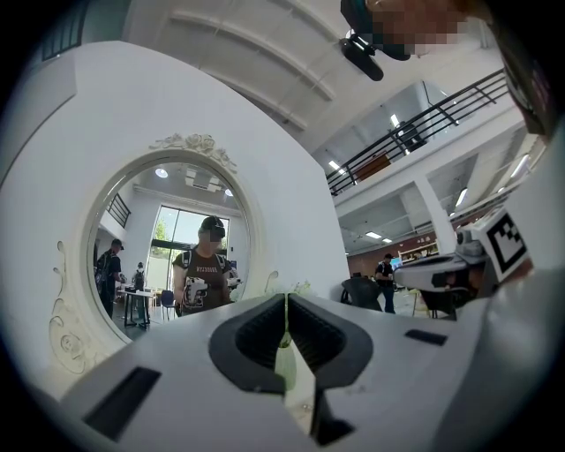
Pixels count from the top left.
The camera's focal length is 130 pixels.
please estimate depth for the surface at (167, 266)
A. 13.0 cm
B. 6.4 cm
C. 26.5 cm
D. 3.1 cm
C. 26.5 cm
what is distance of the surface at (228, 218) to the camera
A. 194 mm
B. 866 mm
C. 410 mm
C. 410 mm
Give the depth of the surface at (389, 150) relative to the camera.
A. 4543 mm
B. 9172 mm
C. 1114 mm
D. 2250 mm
D. 2250 mm
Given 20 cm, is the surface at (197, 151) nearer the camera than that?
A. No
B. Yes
A. No
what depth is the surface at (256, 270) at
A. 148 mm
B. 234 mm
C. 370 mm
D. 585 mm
C. 370 mm
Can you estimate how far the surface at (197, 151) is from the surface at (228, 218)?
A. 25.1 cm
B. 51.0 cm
A. 25.1 cm
